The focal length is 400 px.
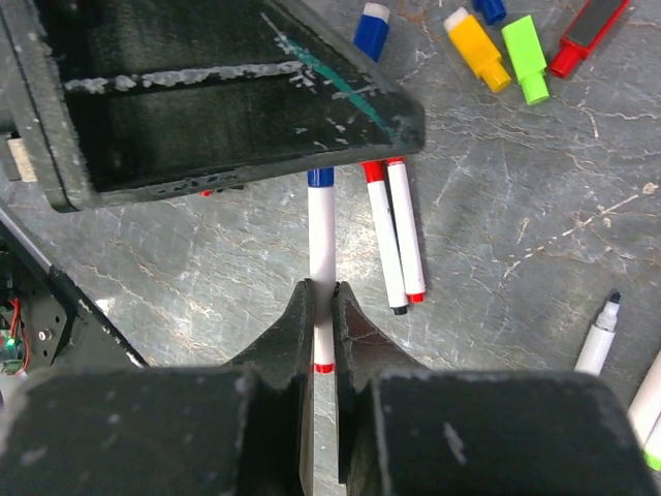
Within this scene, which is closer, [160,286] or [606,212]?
[606,212]

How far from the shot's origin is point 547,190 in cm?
18.3

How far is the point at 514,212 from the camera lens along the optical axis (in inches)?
7.47

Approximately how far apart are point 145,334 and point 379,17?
0.891ft

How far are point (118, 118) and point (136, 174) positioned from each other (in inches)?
0.48

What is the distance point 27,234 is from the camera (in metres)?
0.372

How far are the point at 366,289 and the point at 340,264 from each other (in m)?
0.021

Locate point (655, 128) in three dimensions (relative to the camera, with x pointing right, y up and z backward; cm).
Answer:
(13.3, 4.9, -16.4)

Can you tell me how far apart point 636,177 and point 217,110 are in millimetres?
172

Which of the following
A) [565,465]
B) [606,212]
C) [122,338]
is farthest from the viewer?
[122,338]

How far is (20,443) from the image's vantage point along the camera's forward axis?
3.1 centimetres

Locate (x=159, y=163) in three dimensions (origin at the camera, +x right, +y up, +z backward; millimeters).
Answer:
(-38, 19, -90)

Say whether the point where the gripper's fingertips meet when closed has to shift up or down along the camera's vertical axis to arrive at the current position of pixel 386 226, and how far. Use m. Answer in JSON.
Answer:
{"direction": "up", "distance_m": 0.028}

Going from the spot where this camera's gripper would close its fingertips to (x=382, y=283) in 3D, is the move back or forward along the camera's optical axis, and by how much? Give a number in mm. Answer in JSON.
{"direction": "forward", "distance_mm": 72}

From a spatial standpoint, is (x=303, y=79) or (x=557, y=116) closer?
(x=303, y=79)

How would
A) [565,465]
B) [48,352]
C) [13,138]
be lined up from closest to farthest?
[565,465], [13,138], [48,352]

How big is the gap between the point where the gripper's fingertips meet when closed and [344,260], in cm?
8.3

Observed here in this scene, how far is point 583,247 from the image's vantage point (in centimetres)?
17.9

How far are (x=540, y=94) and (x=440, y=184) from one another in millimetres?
58

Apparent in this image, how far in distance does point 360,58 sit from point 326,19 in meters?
0.156

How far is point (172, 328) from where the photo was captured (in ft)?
0.974

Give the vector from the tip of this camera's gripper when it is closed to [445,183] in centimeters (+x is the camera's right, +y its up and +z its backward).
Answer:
(6.0, 5.0, -5.3)

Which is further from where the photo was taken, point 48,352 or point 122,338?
point 48,352

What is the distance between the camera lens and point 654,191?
166mm

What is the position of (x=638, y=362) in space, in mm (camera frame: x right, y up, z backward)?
(134, -49, -173)

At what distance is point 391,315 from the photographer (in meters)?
0.221

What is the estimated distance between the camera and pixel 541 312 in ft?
0.617
